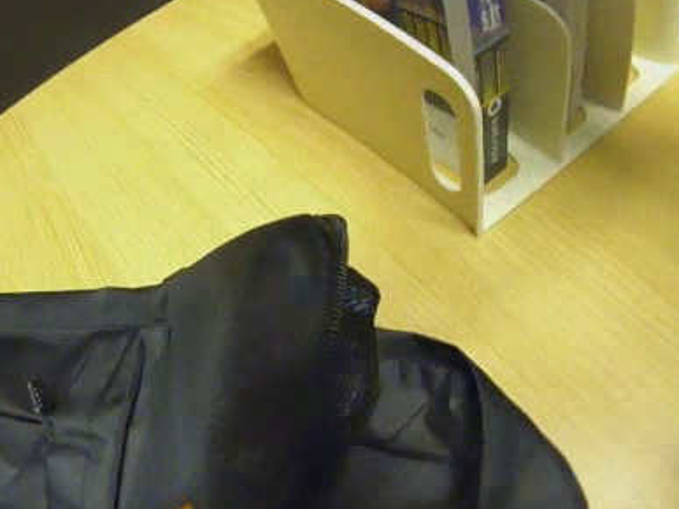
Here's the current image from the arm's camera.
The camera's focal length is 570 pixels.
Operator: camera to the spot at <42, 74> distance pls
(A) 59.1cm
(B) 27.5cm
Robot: (A) 59.1cm
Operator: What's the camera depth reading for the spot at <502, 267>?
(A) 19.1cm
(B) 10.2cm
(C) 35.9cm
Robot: (C) 35.9cm
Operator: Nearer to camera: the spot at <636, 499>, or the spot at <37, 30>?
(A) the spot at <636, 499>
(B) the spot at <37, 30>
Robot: (A) the spot at <636, 499>
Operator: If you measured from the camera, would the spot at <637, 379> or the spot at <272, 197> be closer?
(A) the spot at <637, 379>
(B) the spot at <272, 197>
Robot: (A) the spot at <637, 379>
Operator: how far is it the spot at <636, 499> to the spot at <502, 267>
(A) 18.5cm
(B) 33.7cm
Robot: (A) 18.5cm
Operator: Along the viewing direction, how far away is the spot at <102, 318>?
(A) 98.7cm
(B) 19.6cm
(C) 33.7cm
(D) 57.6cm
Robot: (C) 33.7cm
